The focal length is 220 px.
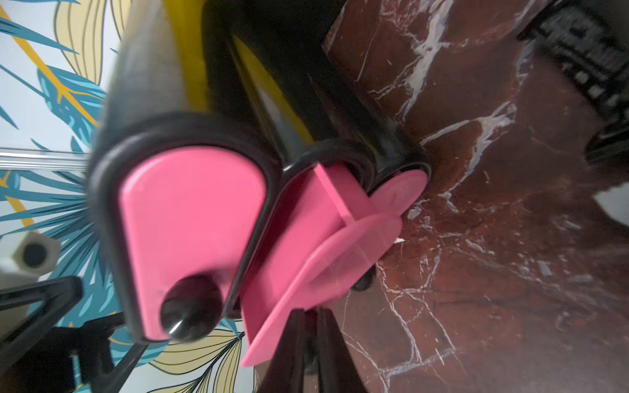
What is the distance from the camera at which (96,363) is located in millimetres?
193

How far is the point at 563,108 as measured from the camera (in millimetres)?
109

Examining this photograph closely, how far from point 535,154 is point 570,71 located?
1.45 inches

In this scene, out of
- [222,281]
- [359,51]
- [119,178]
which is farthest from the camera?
[359,51]

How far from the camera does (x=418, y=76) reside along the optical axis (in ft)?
0.563

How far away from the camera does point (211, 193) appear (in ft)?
0.279

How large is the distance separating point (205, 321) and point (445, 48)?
22.0 cm

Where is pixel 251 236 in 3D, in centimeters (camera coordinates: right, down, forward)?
(-3.0, 2.1, 11.5)

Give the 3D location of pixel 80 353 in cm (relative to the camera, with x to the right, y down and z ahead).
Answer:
(-20.3, 13.3, 19.6)

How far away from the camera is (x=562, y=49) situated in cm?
9.9

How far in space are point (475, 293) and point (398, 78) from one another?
0.160m

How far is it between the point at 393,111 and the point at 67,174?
75.8 centimetres

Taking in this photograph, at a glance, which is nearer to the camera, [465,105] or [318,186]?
[318,186]

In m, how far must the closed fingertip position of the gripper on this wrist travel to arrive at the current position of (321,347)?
0.022

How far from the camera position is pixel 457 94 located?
14.8 cm

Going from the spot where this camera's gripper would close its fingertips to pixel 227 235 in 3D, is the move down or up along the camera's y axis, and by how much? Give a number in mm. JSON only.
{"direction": "up", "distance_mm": 32}

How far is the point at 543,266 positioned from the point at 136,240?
0.193 metres

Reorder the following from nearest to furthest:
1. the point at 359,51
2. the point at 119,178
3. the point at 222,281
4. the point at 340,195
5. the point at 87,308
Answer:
the point at 119,178, the point at 340,195, the point at 222,281, the point at 359,51, the point at 87,308

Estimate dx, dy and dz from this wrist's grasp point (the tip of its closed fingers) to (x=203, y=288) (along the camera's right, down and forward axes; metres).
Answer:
(-0.057, -0.004, 0.022)

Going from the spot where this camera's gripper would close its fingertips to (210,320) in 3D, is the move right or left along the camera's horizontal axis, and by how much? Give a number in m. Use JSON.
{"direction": "left", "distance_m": 0.052}

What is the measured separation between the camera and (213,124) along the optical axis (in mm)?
72

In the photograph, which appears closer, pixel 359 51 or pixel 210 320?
pixel 210 320

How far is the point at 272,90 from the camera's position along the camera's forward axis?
0.399ft

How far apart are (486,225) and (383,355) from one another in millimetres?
140

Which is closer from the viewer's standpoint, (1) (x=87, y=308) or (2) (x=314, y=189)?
(2) (x=314, y=189)

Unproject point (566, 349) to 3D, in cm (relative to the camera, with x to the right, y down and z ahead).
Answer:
(12.7, 7.2, 10.8)

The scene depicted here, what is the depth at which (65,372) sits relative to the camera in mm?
186
